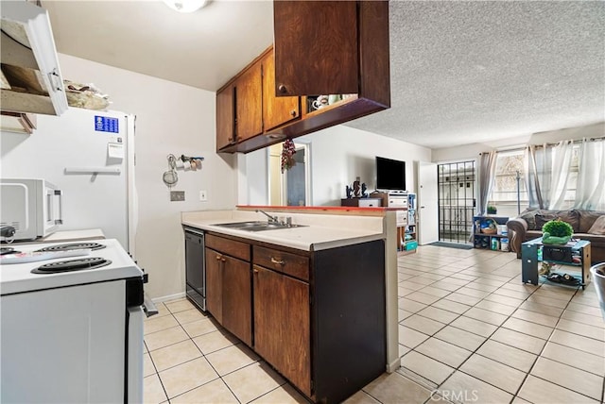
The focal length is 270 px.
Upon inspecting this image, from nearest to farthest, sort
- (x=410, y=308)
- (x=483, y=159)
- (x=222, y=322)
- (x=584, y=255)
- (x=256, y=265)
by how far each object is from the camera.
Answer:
(x=256, y=265), (x=222, y=322), (x=410, y=308), (x=584, y=255), (x=483, y=159)

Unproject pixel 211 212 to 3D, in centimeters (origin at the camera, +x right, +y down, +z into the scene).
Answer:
(-105, 12, 311)

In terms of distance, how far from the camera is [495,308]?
8.55 ft

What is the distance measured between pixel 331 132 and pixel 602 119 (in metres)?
4.51

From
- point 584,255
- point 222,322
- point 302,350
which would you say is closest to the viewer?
point 302,350

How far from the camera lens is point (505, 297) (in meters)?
2.87

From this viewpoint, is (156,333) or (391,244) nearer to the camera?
(391,244)

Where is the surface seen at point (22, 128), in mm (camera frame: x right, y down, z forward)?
(-1694, -443, 1636)

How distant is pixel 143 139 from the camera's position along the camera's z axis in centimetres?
271

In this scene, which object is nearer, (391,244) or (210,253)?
(391,244)

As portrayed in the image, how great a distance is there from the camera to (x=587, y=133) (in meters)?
4.89

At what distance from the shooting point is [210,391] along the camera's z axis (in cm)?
152

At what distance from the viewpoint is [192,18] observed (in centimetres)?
191

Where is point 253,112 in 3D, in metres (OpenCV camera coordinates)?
(-0.44, -0.81, 2.46)

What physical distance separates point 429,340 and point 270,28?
104 inches

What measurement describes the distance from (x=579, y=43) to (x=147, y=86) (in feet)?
13.1

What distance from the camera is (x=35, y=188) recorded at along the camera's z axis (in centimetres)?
136

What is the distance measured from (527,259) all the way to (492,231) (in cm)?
254

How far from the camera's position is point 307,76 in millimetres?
1502

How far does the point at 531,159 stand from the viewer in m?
5.39

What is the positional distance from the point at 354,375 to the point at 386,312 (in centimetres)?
39

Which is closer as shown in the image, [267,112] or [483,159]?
[267,112]

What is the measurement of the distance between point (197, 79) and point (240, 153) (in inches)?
34.8
